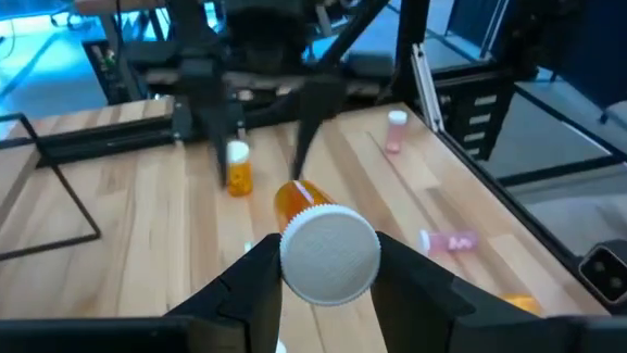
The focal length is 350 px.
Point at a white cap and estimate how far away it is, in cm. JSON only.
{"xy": [329, 242], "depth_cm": 9.0}
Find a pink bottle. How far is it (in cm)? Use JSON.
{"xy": [398, 115], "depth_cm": 52.7}
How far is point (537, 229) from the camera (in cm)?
41.5
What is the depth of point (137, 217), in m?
0.480
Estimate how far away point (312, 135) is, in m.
0.246
